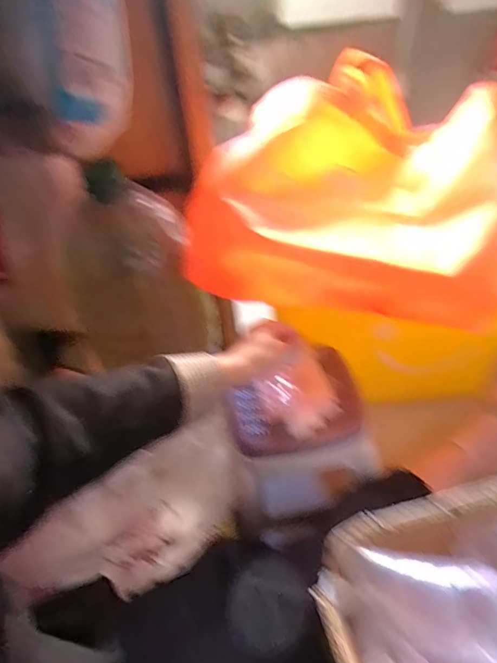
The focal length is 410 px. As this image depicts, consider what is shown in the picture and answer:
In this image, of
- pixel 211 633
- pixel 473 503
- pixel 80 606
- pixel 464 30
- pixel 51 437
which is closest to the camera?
pixel 473 503

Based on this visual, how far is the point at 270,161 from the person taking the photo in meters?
0.594

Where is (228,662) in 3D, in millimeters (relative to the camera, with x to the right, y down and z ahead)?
(-19, 315, 378)

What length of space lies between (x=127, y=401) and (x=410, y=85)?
1880 mm

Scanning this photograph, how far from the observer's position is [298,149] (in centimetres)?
60.3

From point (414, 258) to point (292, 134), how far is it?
0.251 meters

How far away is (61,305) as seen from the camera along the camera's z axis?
2.314ft

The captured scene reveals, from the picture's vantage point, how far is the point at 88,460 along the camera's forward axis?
0.386 meters

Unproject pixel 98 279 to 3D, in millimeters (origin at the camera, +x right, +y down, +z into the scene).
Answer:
(-233, -80, 649)

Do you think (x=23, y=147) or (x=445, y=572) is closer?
(x=445, y=572)

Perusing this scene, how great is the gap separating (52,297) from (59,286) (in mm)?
39

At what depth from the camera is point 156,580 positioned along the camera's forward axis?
0.542 m

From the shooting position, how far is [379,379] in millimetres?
870

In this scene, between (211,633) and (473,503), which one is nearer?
(473,503)

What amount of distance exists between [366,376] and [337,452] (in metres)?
0.315

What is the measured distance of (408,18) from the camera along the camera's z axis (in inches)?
56.85

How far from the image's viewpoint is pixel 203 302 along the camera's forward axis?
0.795 meters

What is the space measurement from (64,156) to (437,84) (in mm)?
1828

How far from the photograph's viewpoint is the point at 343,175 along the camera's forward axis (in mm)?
639

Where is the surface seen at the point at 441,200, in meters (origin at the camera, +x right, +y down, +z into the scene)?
(0.289, -0.194, 0.608)

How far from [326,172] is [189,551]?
1.915 feet

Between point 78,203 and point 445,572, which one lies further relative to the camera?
point 78,203

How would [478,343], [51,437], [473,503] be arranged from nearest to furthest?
[473,503]
[51,437]
[478,343]
